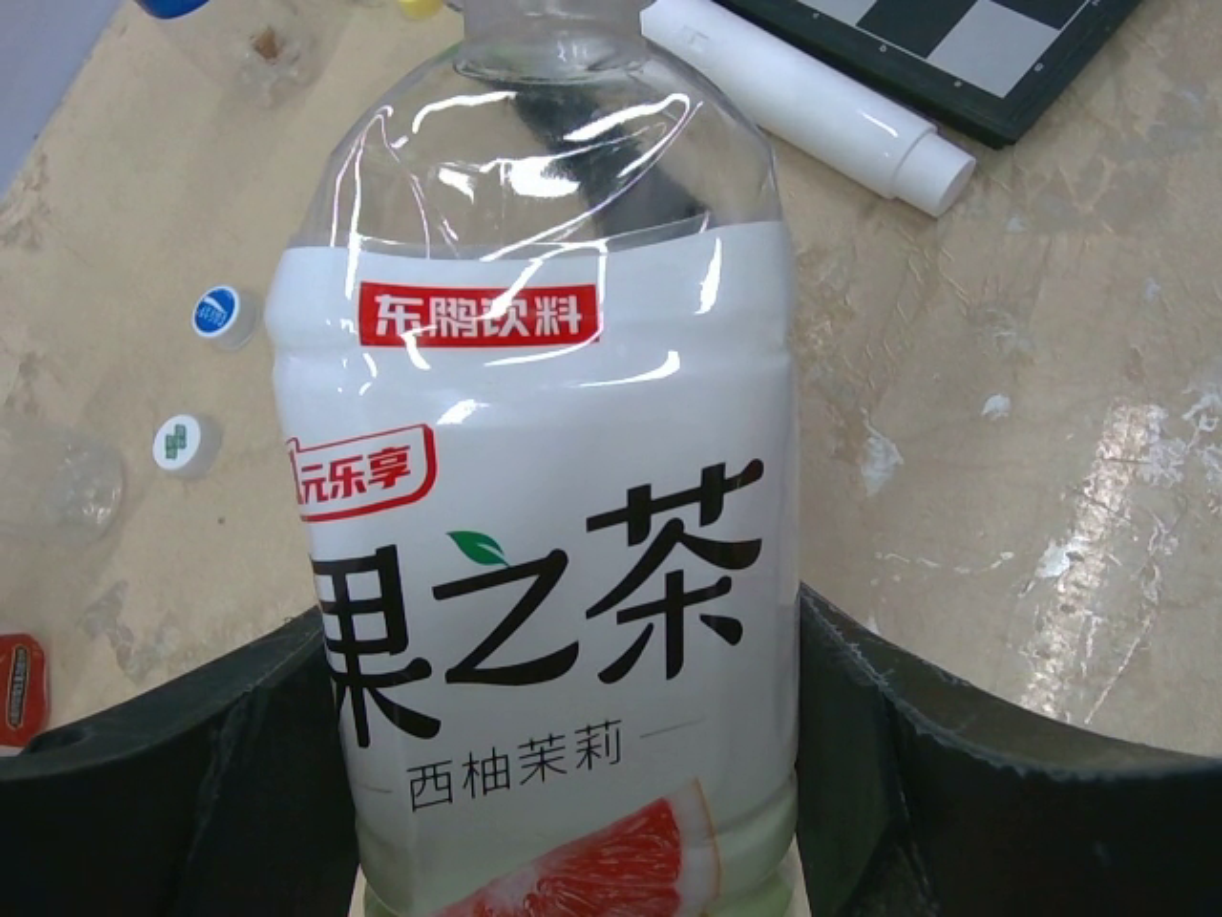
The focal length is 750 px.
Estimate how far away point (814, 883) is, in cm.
11.2
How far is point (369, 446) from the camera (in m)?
0.085
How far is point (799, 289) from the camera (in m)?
0.309
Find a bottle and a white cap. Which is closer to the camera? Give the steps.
Bottle: at (531, 297), depth ~ 8.3 cm
White cap: at (188, 440), depth ~ 36.1 cm
Comparison: 8.3 < 36.1
Closer to the camera: bottle
